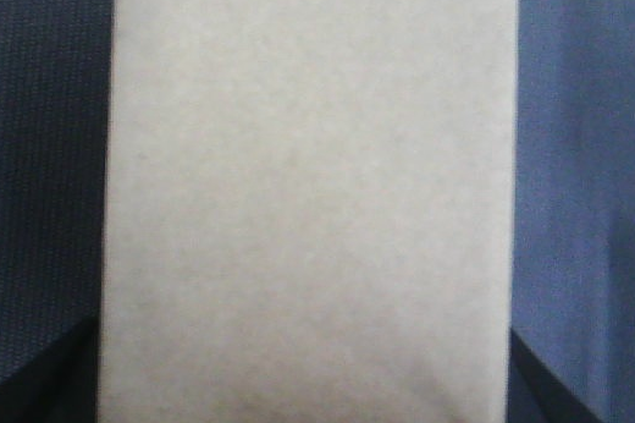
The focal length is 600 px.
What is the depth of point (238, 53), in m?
0.077
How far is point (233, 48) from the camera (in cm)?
7.7
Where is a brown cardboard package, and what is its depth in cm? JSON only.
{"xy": [312, 148], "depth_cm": 7.6}
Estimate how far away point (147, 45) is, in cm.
7.7
